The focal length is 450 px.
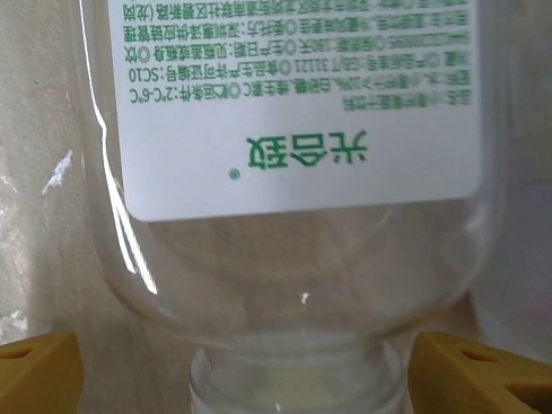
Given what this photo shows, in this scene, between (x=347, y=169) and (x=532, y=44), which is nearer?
(x=347, y=169)

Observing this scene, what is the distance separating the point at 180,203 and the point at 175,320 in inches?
1.76

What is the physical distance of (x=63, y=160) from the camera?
97mm

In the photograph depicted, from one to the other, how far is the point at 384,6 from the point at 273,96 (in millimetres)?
20

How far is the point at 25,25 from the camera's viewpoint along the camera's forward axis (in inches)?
3.61

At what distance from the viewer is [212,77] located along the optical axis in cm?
6.1

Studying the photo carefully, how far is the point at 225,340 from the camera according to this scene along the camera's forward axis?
0.095 m

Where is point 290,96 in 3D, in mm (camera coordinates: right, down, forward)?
(2, -16, 63)

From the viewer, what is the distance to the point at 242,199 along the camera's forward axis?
64mm

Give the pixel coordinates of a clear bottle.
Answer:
(165, 263)

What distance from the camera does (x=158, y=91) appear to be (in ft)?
0.196

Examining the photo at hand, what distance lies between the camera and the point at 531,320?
0.404 ft

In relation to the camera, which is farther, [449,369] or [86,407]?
[86,407]

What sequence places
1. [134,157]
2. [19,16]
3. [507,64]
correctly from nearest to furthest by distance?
[134,157]
[19,16]
[507,64]

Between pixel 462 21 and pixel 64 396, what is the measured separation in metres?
0.096

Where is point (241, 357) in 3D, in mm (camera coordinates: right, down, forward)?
(-7, 31, 92)

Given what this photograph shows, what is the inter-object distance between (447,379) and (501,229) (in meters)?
0.052

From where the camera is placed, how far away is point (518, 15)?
0.110 metres
